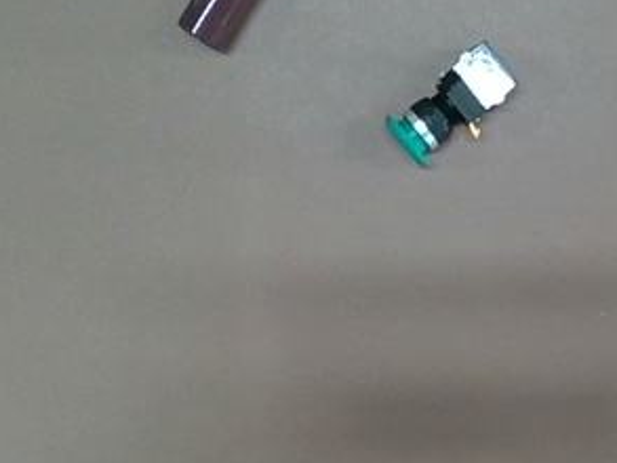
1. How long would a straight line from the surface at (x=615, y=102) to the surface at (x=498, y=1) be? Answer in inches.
3.8 inches
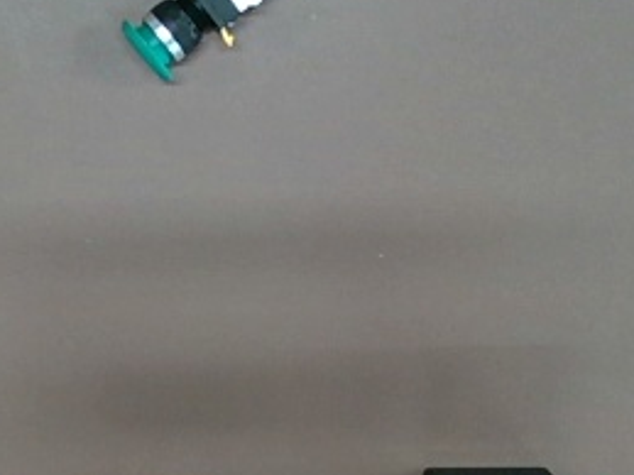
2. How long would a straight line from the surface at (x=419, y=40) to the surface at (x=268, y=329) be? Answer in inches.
7.0 inches
